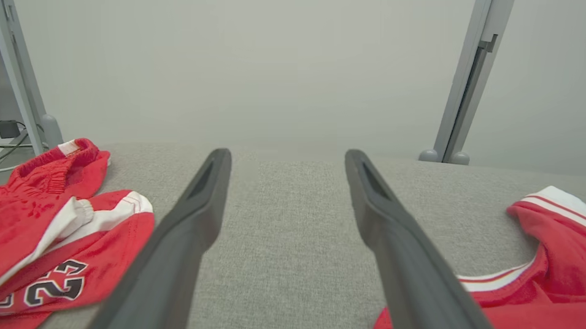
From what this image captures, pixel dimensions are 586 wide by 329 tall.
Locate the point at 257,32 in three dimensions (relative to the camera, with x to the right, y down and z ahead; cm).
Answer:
(-7.2, -26.9, 59.5)

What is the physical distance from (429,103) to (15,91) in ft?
3.659

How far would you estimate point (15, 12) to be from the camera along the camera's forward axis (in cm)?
62.7

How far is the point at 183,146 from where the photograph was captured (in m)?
0.430

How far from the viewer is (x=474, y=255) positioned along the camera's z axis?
251mm

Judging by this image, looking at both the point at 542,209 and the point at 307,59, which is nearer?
the point at 542,209

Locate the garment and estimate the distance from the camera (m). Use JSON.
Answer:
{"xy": [580, 282], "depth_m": 0.204}

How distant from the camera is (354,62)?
60.3 cm

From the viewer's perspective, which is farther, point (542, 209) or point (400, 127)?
point (400, 127)

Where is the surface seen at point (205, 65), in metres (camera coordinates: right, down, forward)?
(-0.191, -0.217, 0.643)

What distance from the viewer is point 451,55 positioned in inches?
22.60

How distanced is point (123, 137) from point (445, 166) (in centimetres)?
73.9

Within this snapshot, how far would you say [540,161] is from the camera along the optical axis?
2.191 feet

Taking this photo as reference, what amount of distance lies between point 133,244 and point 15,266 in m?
0.076

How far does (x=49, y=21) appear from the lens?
0.629m

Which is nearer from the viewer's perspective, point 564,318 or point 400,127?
point 564,318

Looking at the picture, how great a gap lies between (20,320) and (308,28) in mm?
573

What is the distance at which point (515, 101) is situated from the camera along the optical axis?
60.4 cm
